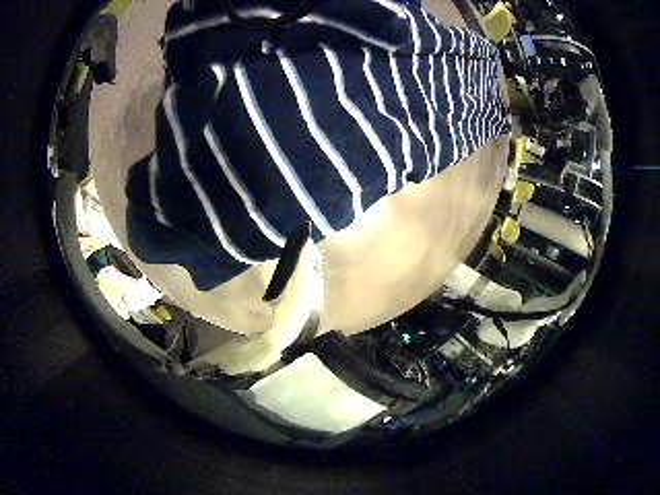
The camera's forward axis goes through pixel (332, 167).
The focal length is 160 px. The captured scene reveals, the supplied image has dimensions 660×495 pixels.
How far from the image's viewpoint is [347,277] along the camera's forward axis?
0.16 meters

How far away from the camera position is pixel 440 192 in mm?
191

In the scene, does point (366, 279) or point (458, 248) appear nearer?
point (366, 279)

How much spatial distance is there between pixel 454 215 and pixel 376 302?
0.644ft

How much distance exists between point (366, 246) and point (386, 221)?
36 mm

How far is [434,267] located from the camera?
233 millimetres

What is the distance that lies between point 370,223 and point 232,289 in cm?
16.7

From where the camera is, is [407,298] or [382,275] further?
[407,298]

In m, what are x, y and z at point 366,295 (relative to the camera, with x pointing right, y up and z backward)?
(0.049, -0.188, -0.183)

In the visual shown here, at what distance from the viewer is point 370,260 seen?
0.551 feet

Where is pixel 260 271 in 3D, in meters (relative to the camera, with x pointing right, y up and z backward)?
(-0.069, -0.101, -0.125)

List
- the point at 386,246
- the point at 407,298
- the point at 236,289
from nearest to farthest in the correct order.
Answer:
the point at 236,289 < the point at 386,246 < the point at 407,298

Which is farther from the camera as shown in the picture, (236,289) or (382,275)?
(382,275)

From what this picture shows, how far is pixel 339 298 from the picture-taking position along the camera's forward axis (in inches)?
6.55

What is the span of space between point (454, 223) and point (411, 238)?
121mm

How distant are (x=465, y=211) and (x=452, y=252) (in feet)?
0.33

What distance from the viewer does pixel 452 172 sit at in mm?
193

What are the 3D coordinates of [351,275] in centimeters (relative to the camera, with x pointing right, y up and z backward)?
(2.3, -13.0, -16.4)

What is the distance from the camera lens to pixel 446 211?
206 millimetres

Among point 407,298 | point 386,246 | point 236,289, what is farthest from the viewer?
point 407,298

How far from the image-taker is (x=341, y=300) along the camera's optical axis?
16.9cm

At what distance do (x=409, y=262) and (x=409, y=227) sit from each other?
72mm

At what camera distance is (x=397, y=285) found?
202 mm
